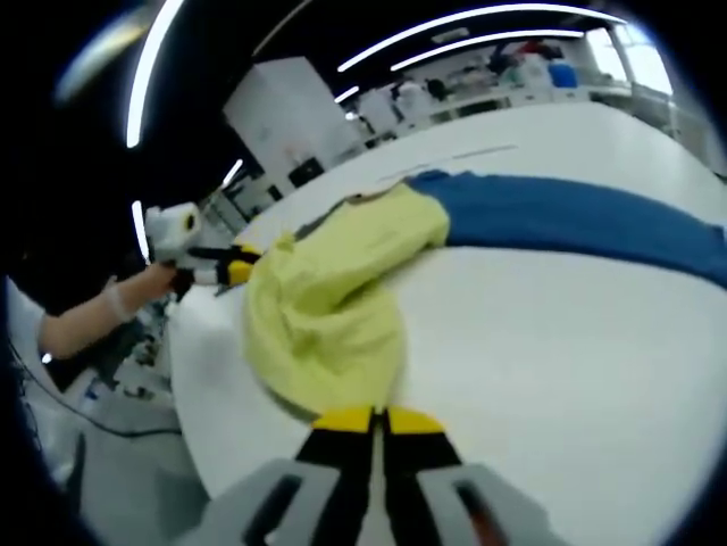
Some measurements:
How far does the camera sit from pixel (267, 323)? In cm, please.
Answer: 18.2 centimetres.
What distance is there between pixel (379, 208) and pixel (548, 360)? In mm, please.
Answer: 281 millimetres.
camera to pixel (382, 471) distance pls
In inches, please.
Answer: 3.7 inches.
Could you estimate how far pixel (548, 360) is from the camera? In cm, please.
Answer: 9.2 centimetres.
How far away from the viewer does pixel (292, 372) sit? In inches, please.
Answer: 5.7 inches.
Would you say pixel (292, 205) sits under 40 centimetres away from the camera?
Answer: No.
